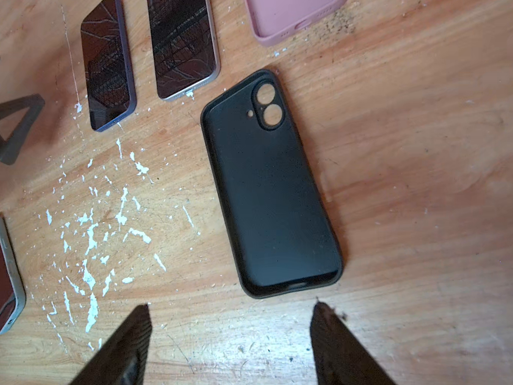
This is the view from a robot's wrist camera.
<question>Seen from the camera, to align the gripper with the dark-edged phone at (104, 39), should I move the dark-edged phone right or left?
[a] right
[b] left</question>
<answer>a</answer>
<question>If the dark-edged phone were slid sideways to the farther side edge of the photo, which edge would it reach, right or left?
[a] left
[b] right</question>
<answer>b</answer>
